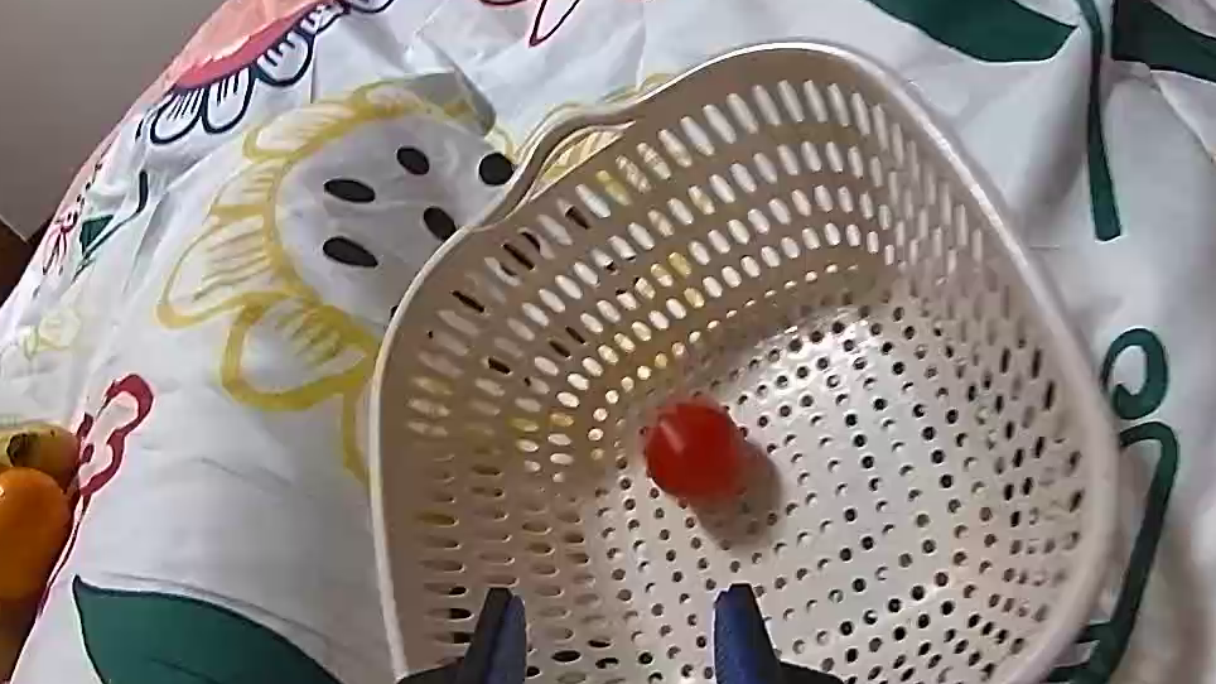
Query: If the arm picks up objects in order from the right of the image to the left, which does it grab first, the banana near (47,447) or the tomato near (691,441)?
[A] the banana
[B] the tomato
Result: B
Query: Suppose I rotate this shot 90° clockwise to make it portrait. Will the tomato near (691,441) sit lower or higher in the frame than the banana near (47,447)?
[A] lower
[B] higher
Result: A
